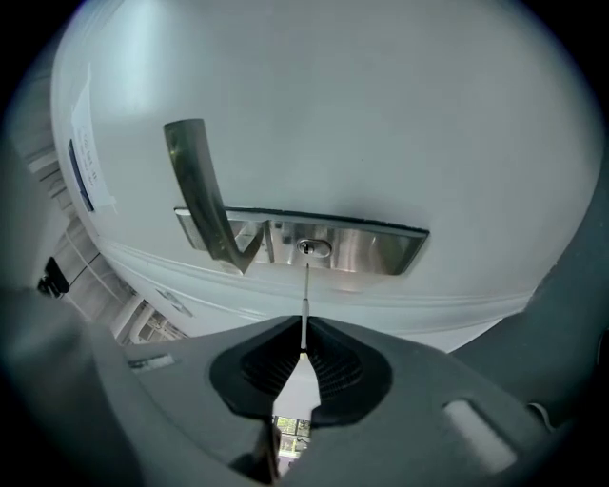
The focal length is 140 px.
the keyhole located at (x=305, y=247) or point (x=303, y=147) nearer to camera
point (x=303, y=147)

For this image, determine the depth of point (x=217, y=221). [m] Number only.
0.092

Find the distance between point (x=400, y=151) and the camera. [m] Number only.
0.085

